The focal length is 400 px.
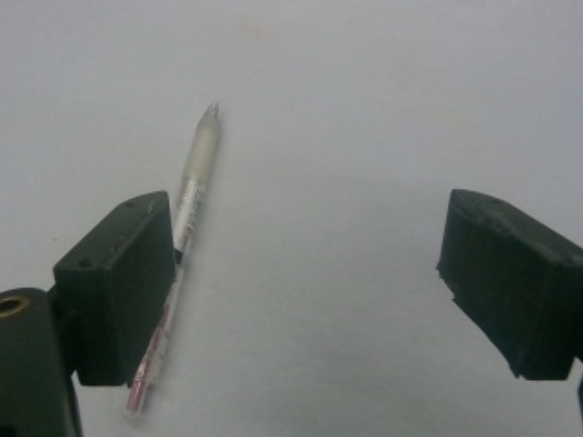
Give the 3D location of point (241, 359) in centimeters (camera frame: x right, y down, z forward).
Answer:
(-1.8, 5.0, 13.9)

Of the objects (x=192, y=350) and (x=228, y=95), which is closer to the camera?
(x=192, y=350)

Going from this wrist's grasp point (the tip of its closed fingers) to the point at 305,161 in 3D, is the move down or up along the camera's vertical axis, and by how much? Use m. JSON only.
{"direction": "up", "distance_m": 0.034}

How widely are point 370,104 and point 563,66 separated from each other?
0.119 metres

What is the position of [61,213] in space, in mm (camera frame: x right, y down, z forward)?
(-104, -2, 174)

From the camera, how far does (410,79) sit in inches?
8.88

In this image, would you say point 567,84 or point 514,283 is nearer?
point 514,283

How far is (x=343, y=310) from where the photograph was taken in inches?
5.90

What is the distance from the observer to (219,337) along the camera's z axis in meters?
0.144

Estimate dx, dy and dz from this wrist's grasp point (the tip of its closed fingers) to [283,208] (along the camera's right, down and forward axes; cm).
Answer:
(-0.9, -1.1, 6.3)

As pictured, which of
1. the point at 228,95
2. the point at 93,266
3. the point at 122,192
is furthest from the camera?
the point at 228,95

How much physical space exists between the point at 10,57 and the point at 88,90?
0.068 m

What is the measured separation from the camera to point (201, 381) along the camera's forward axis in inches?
5.32

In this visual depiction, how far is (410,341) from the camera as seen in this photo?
14.3 centimetres

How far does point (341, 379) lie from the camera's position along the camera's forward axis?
0.136 meters

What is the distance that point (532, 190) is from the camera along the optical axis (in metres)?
0.182

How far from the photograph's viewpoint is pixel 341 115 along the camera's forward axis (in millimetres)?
209

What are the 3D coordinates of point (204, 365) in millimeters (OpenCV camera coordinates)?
(-31, 52, 138)

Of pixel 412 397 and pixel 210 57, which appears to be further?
pixel 210 57

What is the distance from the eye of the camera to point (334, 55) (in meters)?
0.238

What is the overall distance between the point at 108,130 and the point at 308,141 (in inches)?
4.12

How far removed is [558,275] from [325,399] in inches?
3.47

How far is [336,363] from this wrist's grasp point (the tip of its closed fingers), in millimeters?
53

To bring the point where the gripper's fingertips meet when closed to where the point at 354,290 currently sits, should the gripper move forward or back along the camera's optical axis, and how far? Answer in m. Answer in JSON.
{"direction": "forward", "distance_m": 0.042}

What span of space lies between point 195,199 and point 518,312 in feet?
0.421

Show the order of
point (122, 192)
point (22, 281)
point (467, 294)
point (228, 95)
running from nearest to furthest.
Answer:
point (467, 294) → point (22, 281) → point (122, 192) → point (228, 95)

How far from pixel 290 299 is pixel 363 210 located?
0.053 m
